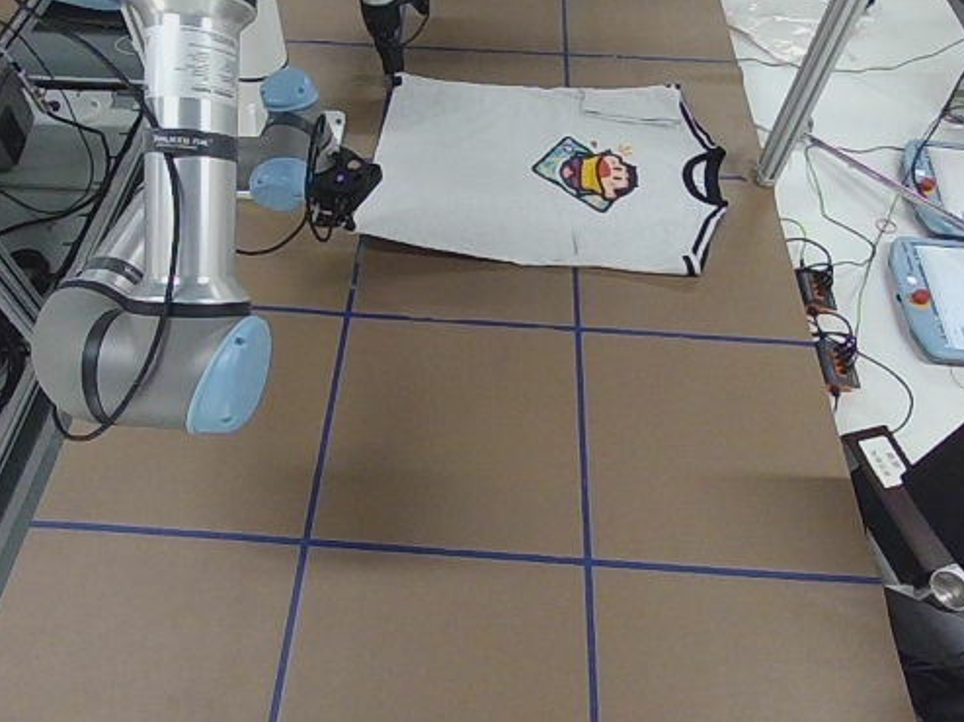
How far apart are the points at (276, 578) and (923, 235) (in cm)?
142.4
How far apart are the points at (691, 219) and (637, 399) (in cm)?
42.4
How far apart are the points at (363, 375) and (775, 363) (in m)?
0.681
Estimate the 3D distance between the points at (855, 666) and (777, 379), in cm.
43.7
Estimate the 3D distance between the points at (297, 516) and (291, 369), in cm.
25.4
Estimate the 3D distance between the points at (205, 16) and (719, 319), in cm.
95.6
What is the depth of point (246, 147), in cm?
97.0
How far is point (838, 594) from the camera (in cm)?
97.8
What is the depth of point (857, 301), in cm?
139.2
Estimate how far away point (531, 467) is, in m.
1.088
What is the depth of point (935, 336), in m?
1.310
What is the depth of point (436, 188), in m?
1.419
